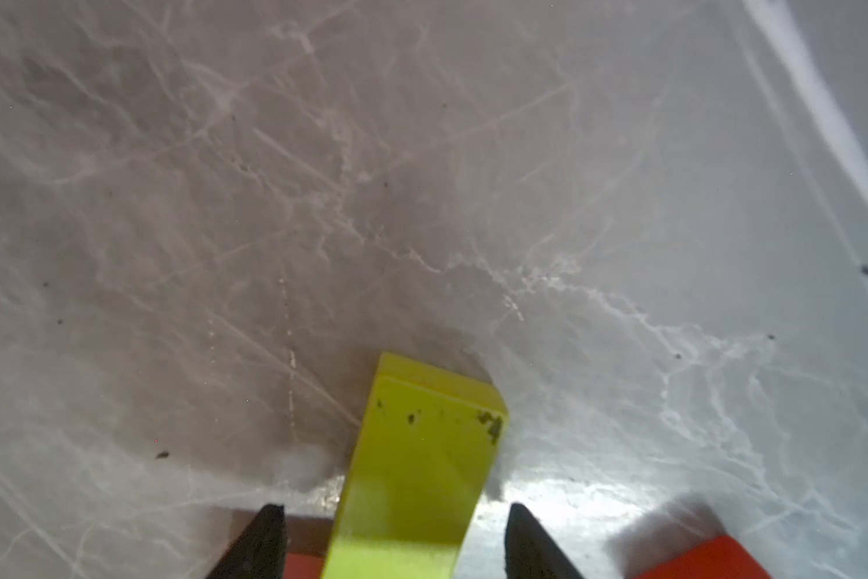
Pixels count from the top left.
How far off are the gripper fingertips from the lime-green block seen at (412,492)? 15 mm, roughly.
